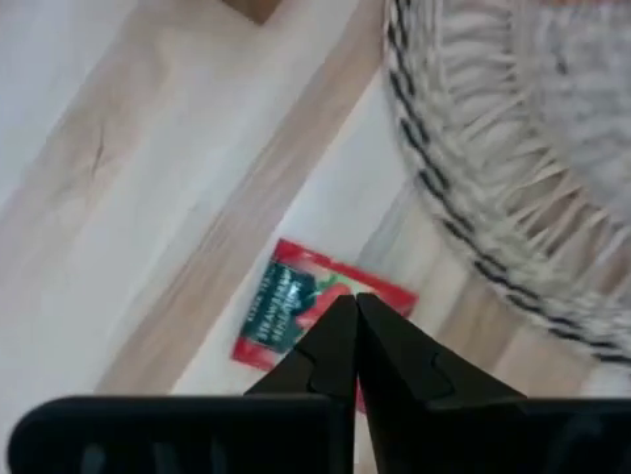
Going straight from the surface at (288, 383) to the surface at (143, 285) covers 7.0 in.
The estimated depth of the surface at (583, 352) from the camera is 8.2 in.
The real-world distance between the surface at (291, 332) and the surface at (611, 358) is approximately 6.2 in.
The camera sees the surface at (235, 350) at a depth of 8.4 in.
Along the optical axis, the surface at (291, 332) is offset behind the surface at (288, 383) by 5.9 in.
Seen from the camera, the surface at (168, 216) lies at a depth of 8.7 in.
